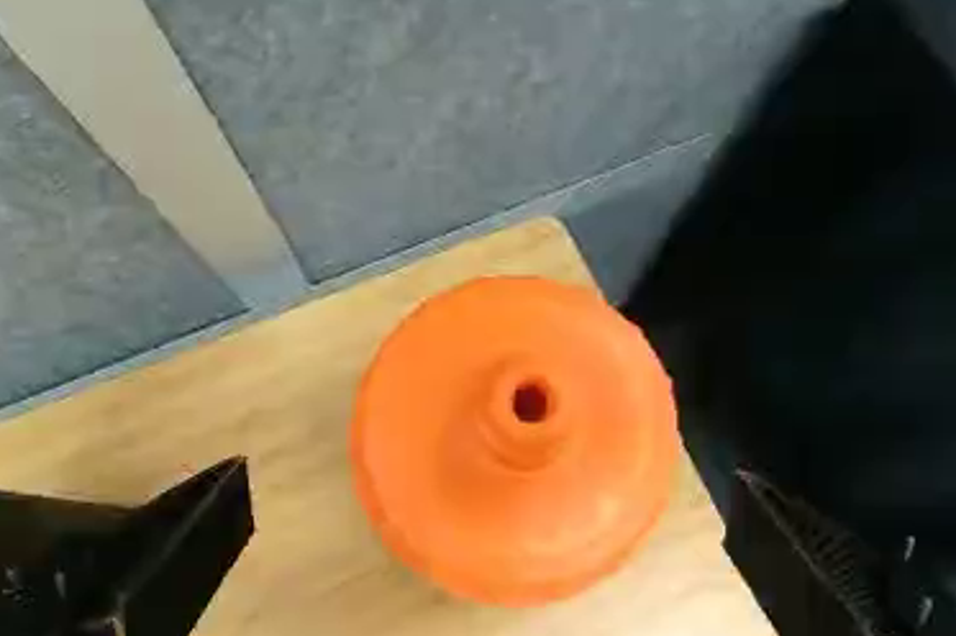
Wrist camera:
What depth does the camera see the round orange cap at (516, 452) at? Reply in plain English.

Approximately 0.108 metres.

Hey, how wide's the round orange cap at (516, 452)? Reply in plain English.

I'd estimate 0.067 metres.

